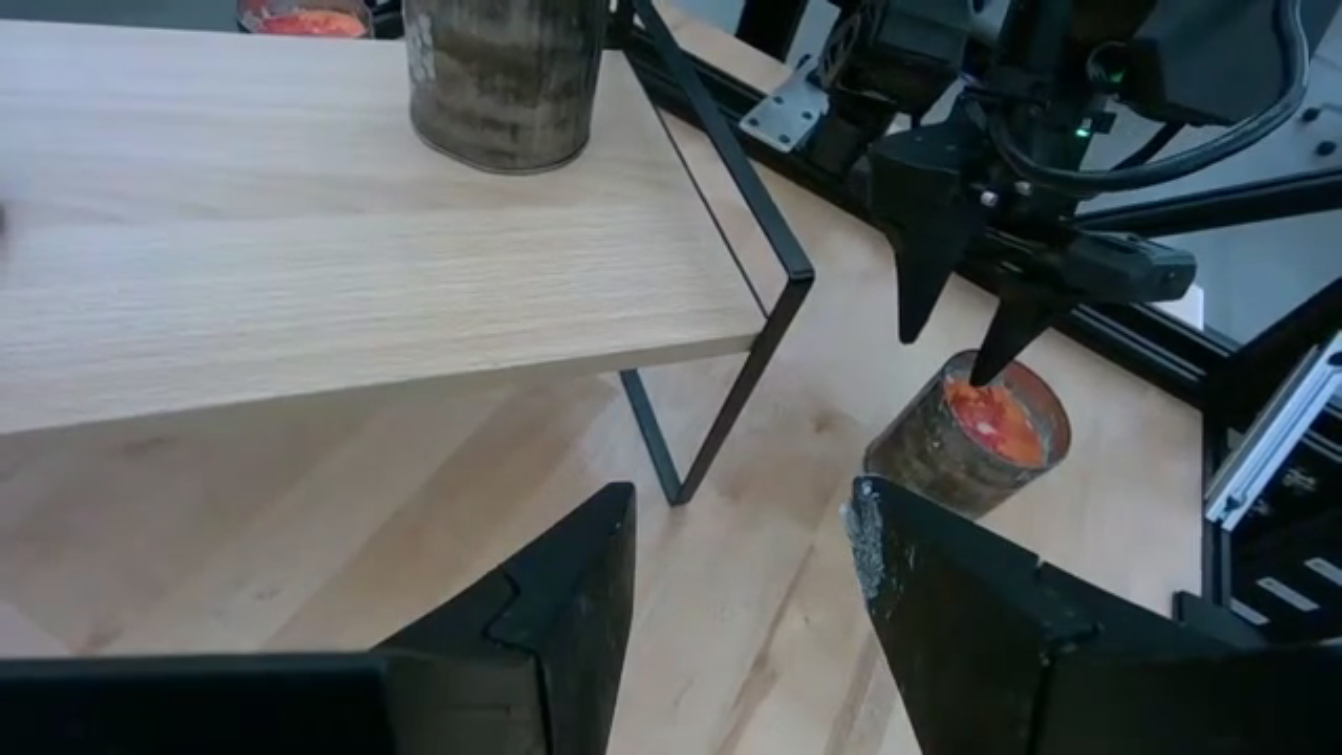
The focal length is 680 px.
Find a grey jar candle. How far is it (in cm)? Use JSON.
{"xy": [506, 53], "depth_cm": 24.2}
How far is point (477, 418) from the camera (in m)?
0.377
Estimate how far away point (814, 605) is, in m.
0.360
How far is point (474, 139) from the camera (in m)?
0.268
